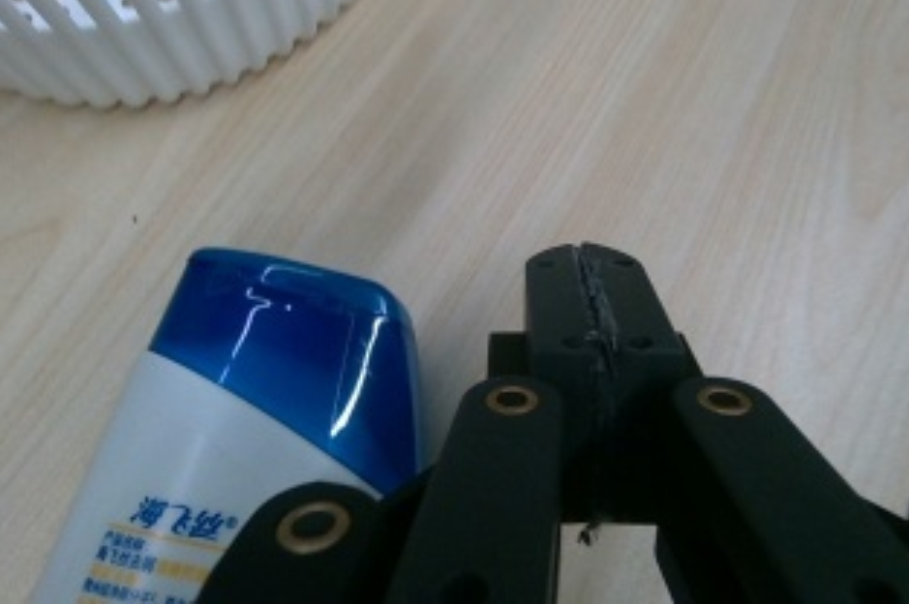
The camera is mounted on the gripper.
estimated width of the blue cap at pixel column 286, row 329 - 2.6 cm
the basket at pixel column 100, row 7 camera depth - 11.8 cm
